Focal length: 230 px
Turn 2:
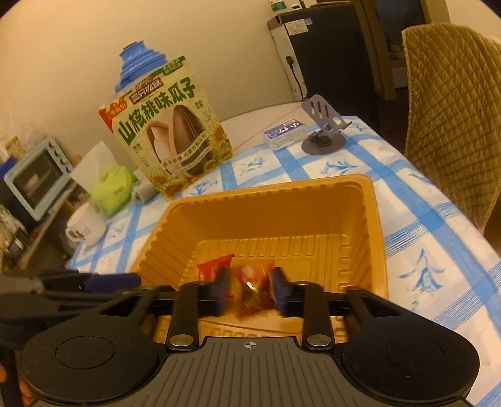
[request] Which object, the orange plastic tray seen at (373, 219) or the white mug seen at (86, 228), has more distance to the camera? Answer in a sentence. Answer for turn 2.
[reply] Looking at the orange plastic tray seen at (373, 219) and the white mug seen at (86, 228), the one further back is the white mug.
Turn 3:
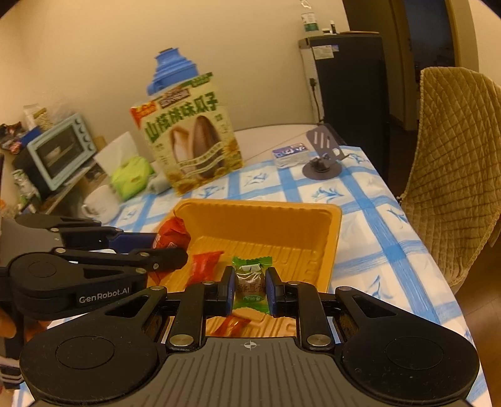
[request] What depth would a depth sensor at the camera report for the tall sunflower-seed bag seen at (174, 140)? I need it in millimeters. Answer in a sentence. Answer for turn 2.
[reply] The tall sunflower-seed bag seen at (174, 140) lies at roughly 428 millimetres from the camera.
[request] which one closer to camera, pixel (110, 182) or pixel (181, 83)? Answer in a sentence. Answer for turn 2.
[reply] Between pixel (110, 182) and pixel (181, 83), the one closer to the camera is pixel (181, 83).
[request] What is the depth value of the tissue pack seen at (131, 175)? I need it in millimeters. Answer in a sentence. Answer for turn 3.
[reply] The tissue pack seen at (131, 175) sits 622 millimetres from the camera.
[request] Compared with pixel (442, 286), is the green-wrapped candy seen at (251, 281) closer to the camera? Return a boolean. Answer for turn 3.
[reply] true
